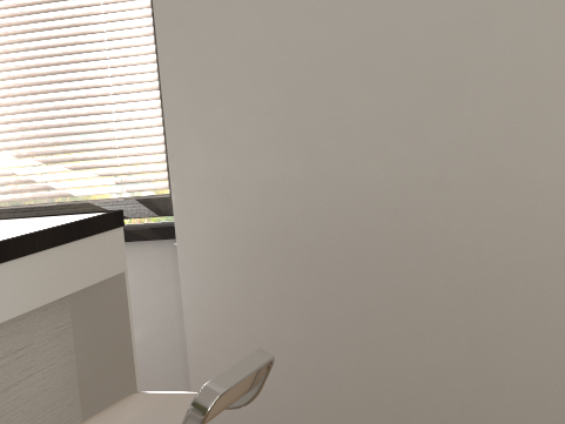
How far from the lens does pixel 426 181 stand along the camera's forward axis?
357 cm

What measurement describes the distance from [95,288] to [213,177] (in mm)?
668

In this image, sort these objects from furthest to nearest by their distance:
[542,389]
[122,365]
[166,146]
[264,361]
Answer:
[166,146] > [542,389] > [122,365] > [264,361]

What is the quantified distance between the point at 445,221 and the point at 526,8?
2.40 ft

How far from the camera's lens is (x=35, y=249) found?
2.68 m

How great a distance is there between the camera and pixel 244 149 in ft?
12.1

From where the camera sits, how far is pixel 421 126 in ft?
11.7

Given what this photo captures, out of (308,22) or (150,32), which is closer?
(308,22)

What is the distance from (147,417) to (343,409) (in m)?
1.56

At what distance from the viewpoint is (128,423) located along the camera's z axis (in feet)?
7.30

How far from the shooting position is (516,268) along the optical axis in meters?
3.53

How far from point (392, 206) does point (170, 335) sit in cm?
101

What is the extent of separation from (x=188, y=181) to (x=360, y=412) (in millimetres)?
1031

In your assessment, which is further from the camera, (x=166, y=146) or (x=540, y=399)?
(x=166, y=146)

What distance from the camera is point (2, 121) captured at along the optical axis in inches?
167

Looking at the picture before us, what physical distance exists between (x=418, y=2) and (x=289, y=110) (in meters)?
0.56

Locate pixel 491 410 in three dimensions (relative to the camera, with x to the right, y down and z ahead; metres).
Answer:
(0.71, 0.68, 3.59)

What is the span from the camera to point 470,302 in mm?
3574

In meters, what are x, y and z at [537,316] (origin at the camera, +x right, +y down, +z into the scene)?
(0.85, 0.35, 3.53)

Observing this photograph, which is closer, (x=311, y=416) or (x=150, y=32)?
(x=311, y=416)

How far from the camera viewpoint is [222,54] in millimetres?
3683

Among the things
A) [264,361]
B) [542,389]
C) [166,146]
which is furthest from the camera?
[166,146]

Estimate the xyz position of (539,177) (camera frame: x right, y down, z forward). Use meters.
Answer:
(0.84, -0.11, 3.48)
